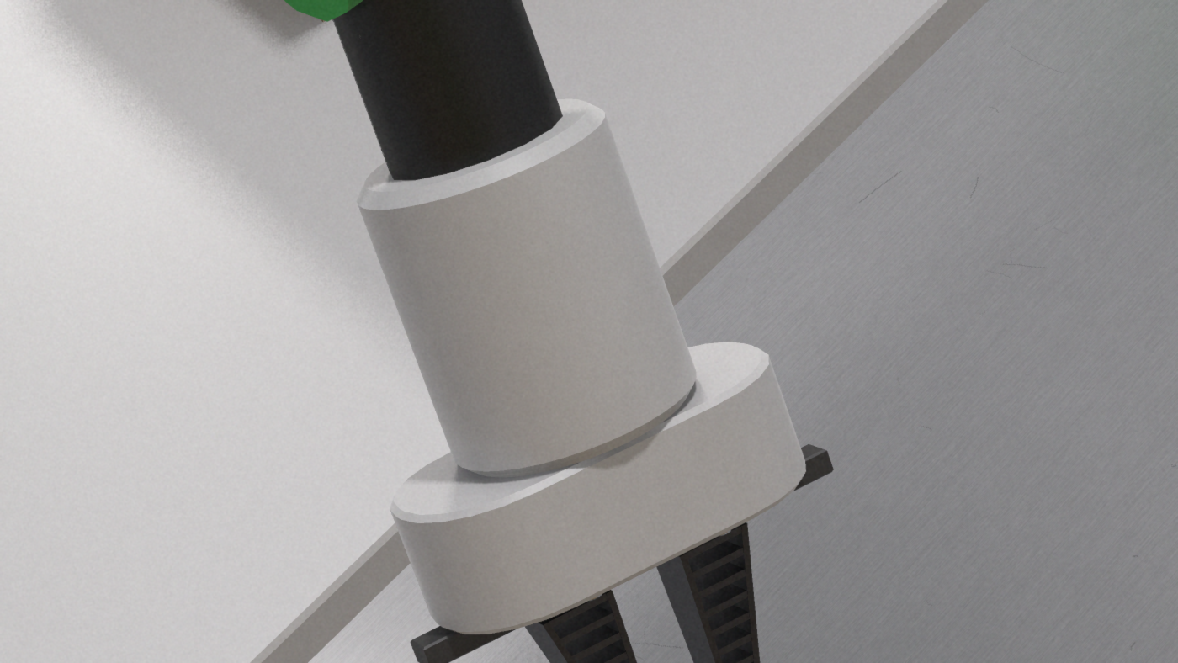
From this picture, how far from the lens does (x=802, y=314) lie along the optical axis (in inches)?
86.98

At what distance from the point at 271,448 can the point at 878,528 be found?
102.2 centimetres

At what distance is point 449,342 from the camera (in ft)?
2.40

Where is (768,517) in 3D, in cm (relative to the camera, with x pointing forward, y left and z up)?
(212.0, -11.3, -11.8)

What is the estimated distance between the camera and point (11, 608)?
1.10 metres

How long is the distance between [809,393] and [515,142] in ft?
4.79

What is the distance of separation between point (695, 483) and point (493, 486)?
4.5 centimetres

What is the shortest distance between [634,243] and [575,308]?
23 millimetres

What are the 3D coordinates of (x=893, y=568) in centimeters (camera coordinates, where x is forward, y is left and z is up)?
(209.8, -19.0, -14.8)

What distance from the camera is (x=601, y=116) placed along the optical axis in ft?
2.42

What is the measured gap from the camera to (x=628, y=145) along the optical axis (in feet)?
3.97

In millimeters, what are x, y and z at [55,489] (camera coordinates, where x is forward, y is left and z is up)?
(1130, 180, -53)

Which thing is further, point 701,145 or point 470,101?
point 701,145

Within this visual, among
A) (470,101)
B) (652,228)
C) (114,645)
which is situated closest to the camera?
(470,101)

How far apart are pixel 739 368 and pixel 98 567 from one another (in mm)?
408

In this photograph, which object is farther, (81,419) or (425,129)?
(81,419)

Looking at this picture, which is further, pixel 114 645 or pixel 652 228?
pixel 652 228

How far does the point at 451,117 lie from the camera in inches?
28.40

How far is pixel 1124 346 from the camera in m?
2.19

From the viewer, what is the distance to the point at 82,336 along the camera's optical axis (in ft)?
3.82

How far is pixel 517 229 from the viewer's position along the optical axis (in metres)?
0.72

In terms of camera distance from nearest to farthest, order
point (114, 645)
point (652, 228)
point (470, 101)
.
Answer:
point (470, 101) < point (114, 645) < point (652, 228)

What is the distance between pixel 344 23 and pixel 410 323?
2.68 inches
